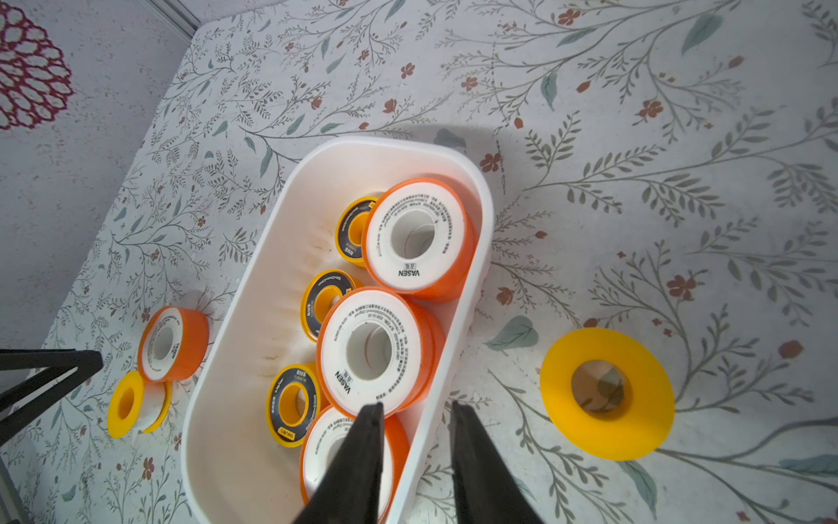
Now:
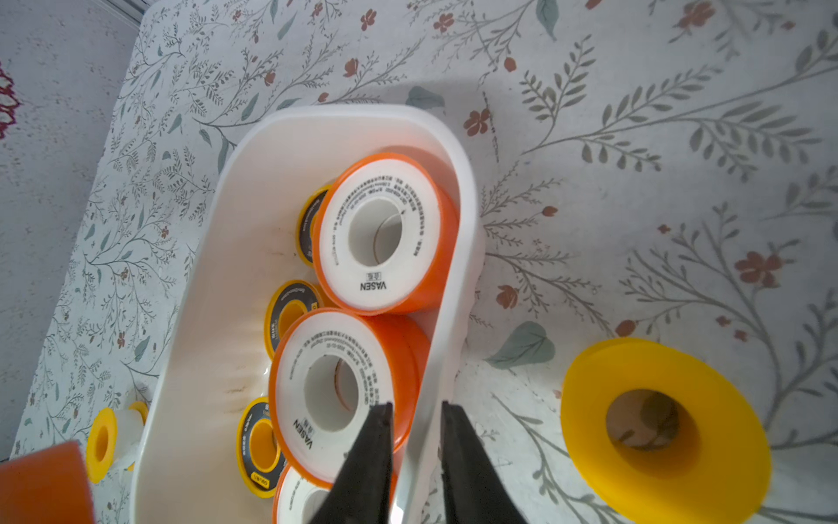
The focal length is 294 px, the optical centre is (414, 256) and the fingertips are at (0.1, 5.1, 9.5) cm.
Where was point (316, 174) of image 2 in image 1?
[361, 187]
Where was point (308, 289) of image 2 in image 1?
[344, 278]
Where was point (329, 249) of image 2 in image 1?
[374, 243]
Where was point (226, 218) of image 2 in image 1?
[287, 213]
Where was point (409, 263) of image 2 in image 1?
[438, 258]
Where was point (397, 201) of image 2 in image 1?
[432, 213]
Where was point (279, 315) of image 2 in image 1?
[315, 297]
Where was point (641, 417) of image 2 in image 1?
[598, 389]
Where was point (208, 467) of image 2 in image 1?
[242, 422]
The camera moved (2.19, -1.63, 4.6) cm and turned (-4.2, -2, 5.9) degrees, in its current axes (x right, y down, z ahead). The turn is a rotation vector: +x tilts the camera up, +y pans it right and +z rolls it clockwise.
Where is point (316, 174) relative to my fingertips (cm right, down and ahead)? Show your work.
In image 1: (361, 187)
Lens distortion: small
With the camera's turn undone = (361, 187) rotated by (4.2, 2, -5.9) degrees = (363, 170)
Parallax in x = 363 - 316 = 47 px
Pixels from centre = 363 - 414 = -51 px
Depth = (focal length * move right - pixels from centre * move ahead) / parallax = (294 * 2.19 - (-51) * 4.6) / 47 = (643.86 - (-234.6)) / 47 = 878.46 / 47 = 18.7 cm
Right of the camera: about -6.3 cm
Down from the camera: about -4.9 cm
From the fingertips = (right, down, depth) - fingertips = (-6.3, -4.9, 18.7) - (0.1, 5.1, 9.5) = (-6.4, -10.0, 9.2) cm
Between the fingers? no
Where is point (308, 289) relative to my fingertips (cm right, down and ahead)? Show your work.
In image 1: (344, 278)
Lens distortion: small
With the camera's turn undone = (344, 278) rotated by (4.2, 2, -5.9) degrees = (356, 263)
Parallax in x = 356 - 308 = 48 px
Pixels from centre = 356 - 414 = -58 px
Depth = (focal length * move right - pixels from centre * move ahead) / parallax = (294 * 2.19 - (-58) * 4.6) / 48 = (643.86 - (-266.8)) / 48 = 910.66 / 48 = 19.0 cm
Right of the camera = (x - centre x) * depth / focal length = (308 - 414) * 19.0 / 294 = -6.9 cm
Down from the camera = (y - centre y) * depth / focal length = (289 - 256) * 19.0 / 294 = 2.1 cm
From the fingertips = (right, down, depth) - fingertips = (-6.9, 2.1, 19.0) - (0.1, 5.1, 9.5) = (-7.0, -3.0, 9.5) cm
Between the fingers? no
